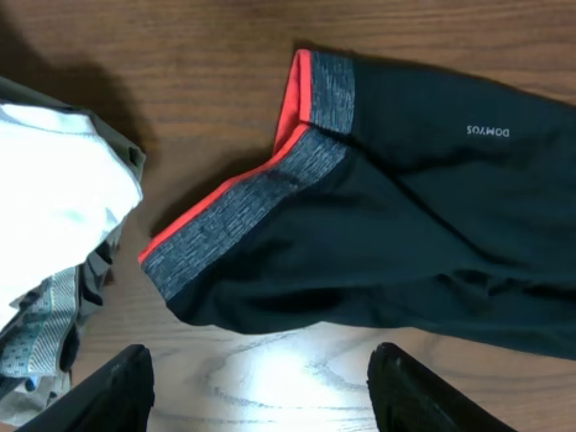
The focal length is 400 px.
Taking x to grow rightward, would the offset dx = x_centre - x_object for the cloth near (441, 214) be positive or negative?
Answer: negative
Dragging the white garment near (3, 189) to the left in the image: away from the centre or toward the centre?
Answer: away from the centre
